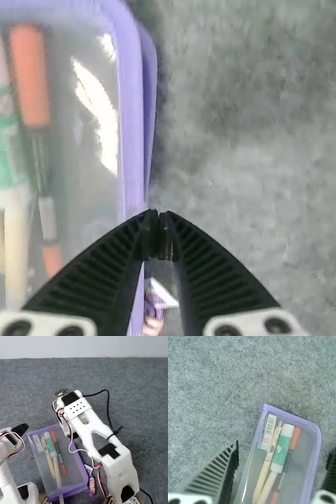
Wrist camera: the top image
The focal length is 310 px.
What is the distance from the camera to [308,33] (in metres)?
0.129

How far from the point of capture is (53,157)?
15.8 cm

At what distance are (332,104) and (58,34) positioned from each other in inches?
4.91

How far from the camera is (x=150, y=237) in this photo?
0.117 metres

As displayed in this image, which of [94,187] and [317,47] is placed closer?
[317,47]

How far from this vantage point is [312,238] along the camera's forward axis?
0.189 metres

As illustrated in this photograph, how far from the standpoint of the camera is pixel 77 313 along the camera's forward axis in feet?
0.258

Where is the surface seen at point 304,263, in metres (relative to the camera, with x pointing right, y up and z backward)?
(0.088, -0.062, -0.200)

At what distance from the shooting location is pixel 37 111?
0.475 ft

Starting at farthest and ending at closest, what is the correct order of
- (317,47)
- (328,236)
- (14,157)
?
(328,236), (14,157), (317,47)

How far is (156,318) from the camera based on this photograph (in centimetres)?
21.5

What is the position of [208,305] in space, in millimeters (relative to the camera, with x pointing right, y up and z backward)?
(11, -36, -82)

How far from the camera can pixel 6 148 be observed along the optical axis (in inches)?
5.96

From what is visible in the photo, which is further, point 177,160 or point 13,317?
point 177,160

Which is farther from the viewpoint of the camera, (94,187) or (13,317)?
(94,187)

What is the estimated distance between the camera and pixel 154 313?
0.214 metres

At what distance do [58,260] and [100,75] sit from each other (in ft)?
0.372

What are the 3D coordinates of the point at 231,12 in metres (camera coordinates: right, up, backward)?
(0.026, 0.062, -0.126)

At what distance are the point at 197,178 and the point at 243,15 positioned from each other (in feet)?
0.263

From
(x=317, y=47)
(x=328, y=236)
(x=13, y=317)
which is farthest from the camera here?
(x=328, y=236)

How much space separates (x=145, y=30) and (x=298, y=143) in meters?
0.090

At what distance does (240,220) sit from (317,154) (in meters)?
0.057

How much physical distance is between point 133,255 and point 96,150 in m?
0.070
